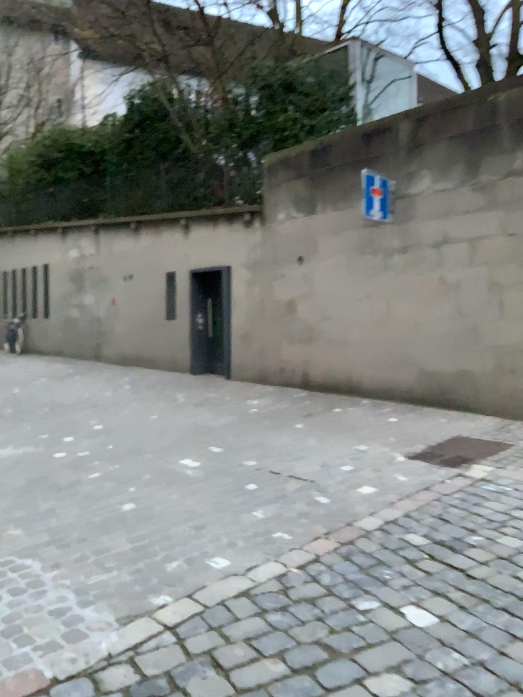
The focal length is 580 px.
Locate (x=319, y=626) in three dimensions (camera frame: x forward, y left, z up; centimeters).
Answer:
(232, -23, -114)

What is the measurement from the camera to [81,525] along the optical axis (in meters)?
3.40

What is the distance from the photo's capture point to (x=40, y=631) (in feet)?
7.60

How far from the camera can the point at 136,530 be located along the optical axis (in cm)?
329

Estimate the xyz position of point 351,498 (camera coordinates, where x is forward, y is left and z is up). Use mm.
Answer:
(3740, -587, -1016)

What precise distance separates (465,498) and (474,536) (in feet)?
1.90

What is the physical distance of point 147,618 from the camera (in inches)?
94.4

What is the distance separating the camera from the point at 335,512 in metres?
3.52

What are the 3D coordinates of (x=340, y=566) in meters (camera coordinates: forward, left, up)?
(2.84, -0.39, -1.11)

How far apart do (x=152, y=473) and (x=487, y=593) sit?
101 inches

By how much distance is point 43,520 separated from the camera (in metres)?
3.51

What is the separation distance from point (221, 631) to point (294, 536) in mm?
956

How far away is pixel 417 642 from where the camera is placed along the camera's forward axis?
2.20m

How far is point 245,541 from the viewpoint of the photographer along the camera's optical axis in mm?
3111

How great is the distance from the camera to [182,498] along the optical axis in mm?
3799
